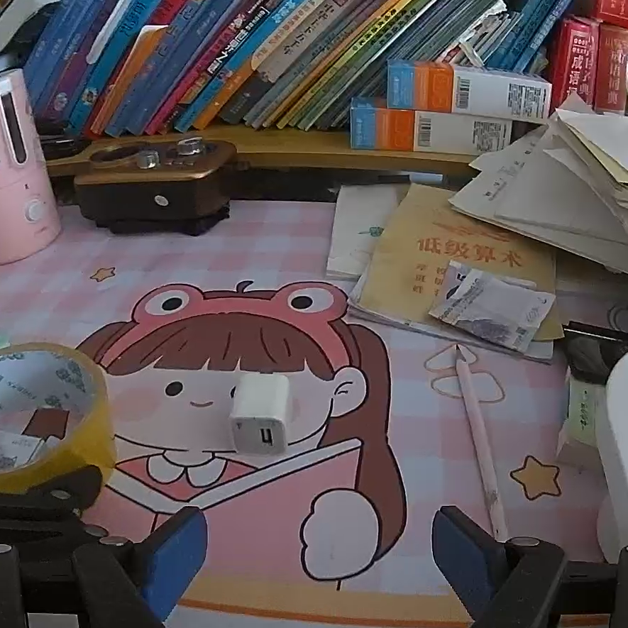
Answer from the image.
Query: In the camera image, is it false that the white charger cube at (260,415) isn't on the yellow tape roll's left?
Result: no
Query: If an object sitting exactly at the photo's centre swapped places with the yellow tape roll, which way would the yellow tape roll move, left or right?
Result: right
